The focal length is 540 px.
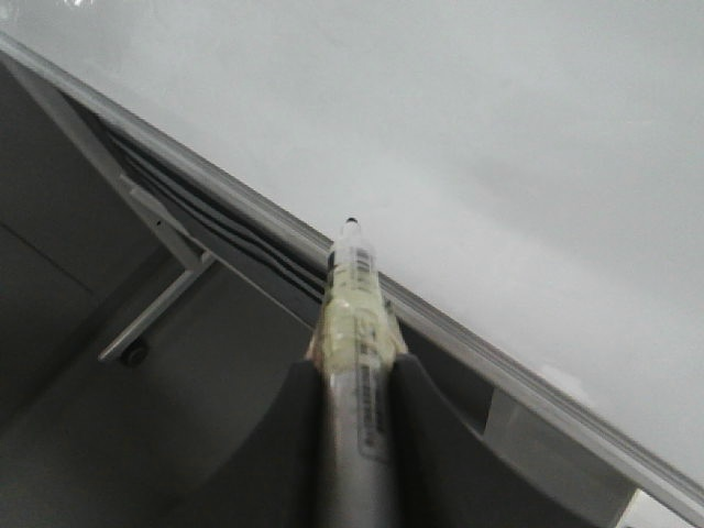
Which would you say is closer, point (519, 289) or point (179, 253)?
point (519, 289)

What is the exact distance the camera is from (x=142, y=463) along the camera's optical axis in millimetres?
1114

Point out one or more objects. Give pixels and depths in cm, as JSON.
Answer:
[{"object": "marker", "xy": [354, 318], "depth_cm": 12.0}, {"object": "board", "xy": [494, 132], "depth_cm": 24.0}]

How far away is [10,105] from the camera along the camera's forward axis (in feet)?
2.61

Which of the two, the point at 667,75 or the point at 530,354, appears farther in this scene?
the point at 530,354

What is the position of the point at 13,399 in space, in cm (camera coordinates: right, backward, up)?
(-73.7, -116.9, -31.7)

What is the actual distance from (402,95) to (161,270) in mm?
1109

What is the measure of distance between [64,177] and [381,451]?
1.00 m

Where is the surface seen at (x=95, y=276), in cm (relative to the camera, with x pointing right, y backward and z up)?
(-54.9, -114.1, -5.1)

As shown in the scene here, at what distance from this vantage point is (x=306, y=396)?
9.5cm

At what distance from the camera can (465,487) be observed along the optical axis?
0.07m

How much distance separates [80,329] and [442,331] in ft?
3.68

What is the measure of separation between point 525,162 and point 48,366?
1.25m

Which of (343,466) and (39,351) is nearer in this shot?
(343,466)

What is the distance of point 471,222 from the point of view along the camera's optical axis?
263 mm

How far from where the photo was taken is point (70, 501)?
1097 millimetres

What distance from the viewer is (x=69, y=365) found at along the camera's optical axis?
1225mm

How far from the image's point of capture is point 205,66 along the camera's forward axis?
345 mm
